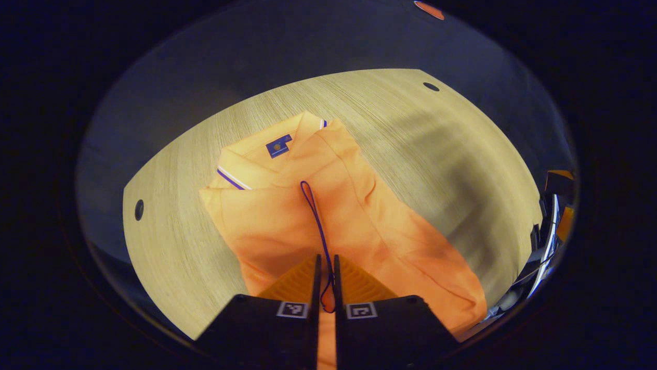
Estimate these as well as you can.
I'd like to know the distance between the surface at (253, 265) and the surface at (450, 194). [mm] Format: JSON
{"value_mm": 275}

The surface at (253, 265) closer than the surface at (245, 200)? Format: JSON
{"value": true}

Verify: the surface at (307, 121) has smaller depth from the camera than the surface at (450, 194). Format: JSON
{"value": false}

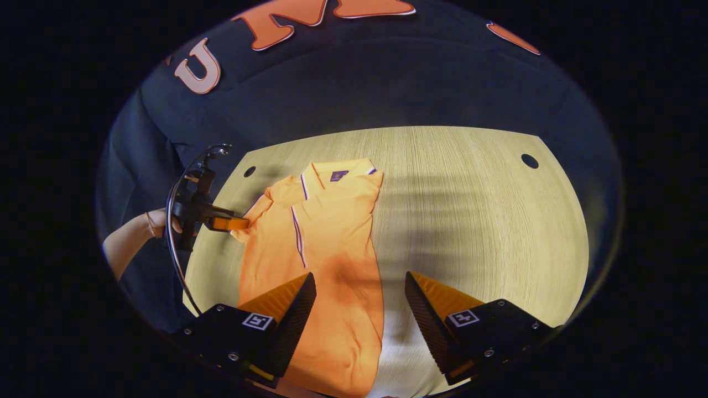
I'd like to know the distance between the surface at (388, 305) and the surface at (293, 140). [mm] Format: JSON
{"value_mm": 595}

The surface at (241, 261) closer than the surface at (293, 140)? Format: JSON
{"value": true}

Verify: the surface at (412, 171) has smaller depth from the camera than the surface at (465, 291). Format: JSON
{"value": false}

